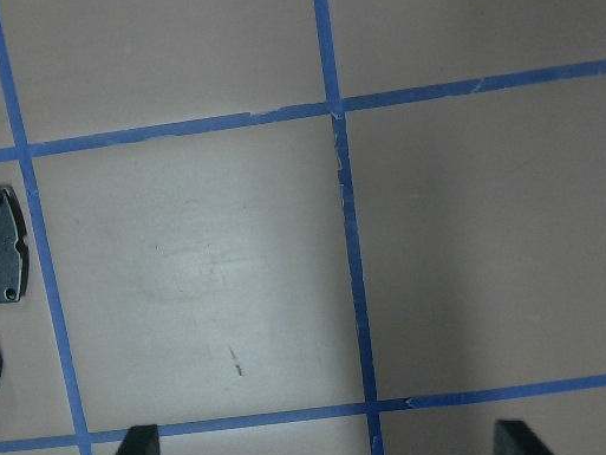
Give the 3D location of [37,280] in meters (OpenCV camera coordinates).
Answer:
(-0.210, 0.042, 0.425)

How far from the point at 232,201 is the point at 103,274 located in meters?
0.118

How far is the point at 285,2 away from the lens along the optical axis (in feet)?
1.295

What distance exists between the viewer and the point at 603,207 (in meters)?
0.416

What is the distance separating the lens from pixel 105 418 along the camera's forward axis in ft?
1.452

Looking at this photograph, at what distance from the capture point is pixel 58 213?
1.369 ft

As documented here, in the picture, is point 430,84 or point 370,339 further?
point 370,339

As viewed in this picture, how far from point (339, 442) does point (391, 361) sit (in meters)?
0.081

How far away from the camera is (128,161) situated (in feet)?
1.349

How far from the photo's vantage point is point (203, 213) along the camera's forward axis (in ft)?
1.369

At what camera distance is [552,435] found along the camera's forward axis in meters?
0.444

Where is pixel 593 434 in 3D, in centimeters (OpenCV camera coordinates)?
(23.2, 16.6, 44.3)

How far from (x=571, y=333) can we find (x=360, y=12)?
11.44 inches

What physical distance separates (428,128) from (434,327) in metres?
0.153

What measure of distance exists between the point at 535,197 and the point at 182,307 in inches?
11.09

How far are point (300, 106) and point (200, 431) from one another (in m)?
0.273

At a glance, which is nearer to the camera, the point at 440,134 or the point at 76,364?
the point at 440,134

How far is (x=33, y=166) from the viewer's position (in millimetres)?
412

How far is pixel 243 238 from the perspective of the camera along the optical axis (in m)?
0.420

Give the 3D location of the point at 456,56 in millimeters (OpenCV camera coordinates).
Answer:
(110, -123, 400)
